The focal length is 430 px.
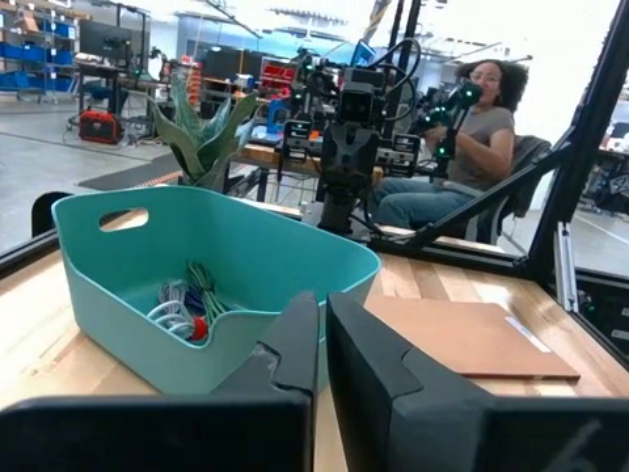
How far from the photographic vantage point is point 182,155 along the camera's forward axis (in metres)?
0.578

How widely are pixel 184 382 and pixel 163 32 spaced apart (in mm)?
5436

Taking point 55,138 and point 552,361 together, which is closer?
point 552,361

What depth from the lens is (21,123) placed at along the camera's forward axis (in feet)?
16.236

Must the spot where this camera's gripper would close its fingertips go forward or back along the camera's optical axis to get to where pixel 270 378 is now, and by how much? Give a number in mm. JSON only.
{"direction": "back", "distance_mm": 47}

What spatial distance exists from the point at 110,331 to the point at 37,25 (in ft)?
19.033

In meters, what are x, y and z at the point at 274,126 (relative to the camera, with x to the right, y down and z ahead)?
(-0.196, -0.528, 2.045)

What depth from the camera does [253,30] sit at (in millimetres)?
4648

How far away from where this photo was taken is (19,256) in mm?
484

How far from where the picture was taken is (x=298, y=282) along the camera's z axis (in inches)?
16.74

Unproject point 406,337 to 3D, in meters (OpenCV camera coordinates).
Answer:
(0.104, 0.116, 0.488)

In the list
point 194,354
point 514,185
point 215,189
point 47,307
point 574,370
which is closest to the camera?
point 194,354

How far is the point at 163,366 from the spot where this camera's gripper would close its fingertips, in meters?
0.261

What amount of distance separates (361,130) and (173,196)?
30.7cm

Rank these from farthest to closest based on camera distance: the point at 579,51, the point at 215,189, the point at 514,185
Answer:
the point at 579,51, the point at 514,185, the point at 215,189

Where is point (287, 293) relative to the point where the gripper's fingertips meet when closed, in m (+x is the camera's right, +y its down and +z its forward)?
(-0.032, 0.038, 0.324)

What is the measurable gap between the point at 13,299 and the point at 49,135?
5397 mm

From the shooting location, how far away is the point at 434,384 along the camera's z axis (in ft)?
0.208

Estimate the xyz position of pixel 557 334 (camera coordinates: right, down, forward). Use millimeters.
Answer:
(323, 132, 577)

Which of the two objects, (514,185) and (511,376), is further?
(514,185)

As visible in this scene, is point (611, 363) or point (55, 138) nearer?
point (611, 363)

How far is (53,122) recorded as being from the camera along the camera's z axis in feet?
17.302

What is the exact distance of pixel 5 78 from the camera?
4622mm

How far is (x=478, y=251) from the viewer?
31.72 inches

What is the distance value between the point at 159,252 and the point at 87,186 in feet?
11.564

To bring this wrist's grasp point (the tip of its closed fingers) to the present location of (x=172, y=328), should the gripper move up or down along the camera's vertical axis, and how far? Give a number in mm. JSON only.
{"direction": "down", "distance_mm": 70}

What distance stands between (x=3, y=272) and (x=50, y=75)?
565.8cm
